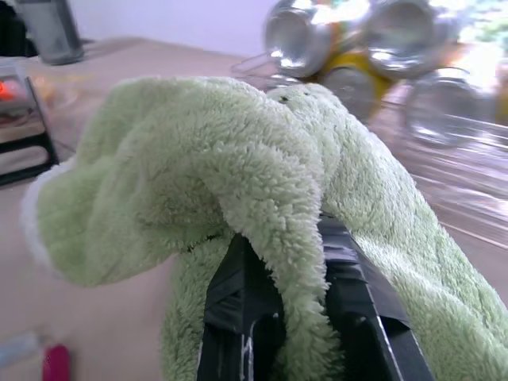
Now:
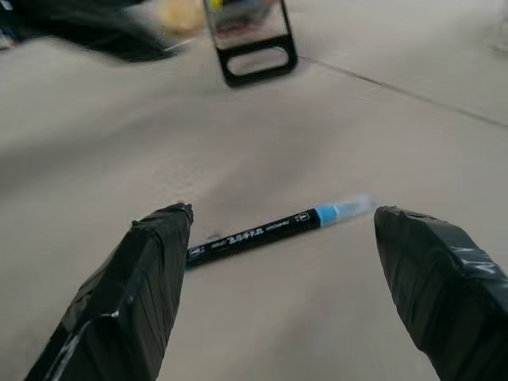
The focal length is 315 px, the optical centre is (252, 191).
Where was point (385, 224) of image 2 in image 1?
on the gripper
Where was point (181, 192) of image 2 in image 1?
out of view
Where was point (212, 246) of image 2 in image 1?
out of view
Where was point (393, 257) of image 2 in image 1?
on the gripper
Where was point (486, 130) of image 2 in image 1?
hidden
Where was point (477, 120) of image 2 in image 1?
hidden
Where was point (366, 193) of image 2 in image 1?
[39, 334]
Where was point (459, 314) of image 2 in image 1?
on the gripper
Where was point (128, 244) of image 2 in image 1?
on the gripper
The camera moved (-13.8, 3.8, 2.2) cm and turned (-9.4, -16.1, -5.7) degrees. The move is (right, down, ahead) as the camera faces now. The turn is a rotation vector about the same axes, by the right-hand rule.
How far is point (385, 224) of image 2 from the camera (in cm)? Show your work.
Same point in image 1: it moves with the camera, so can't triangulate
Estimated depth ≈ 9.4 cm
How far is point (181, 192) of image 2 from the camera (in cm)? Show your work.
Same point in image 1: out of view, so can't triangulate
Estimated depth ≈ 21.5 cm
